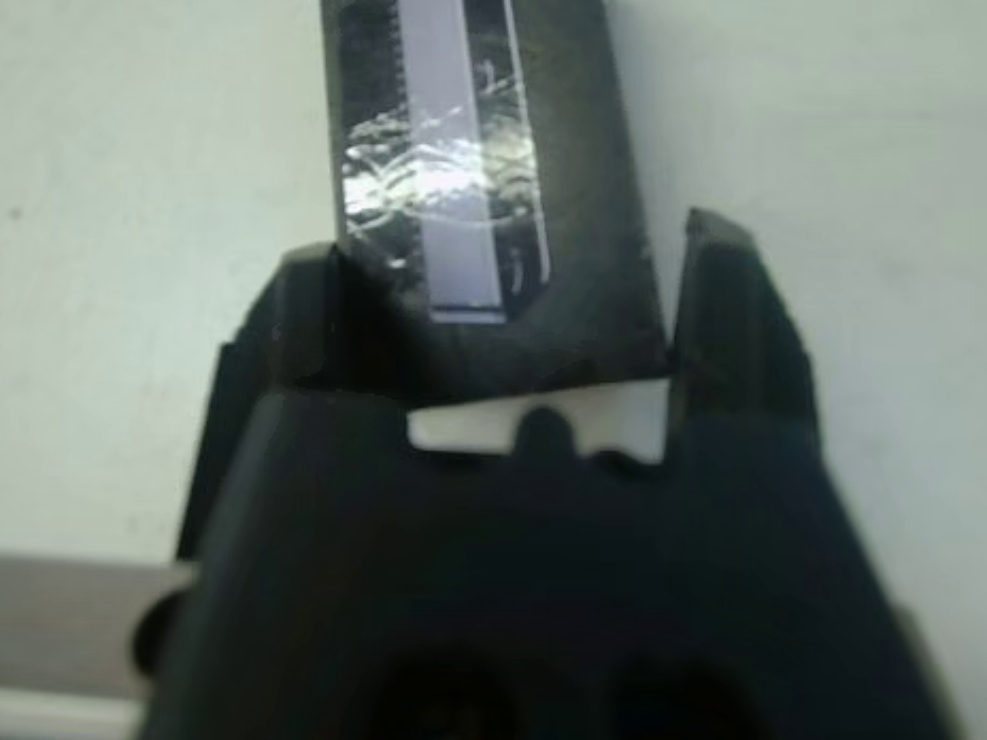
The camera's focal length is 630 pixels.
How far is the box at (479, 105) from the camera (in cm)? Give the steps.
True span ≈ 5.2 cm
Edge pixels: (331, 129), (617, 83)
Span in pixels = √((617 − 331)² + (129 − 83)²) = 290 px
Distance from the camera = focal length × true span / span in pixels = 630 × 5.2 / 290 = 11.3 cm
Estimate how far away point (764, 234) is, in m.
0.138
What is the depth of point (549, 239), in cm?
10.1
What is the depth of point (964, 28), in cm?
14.7
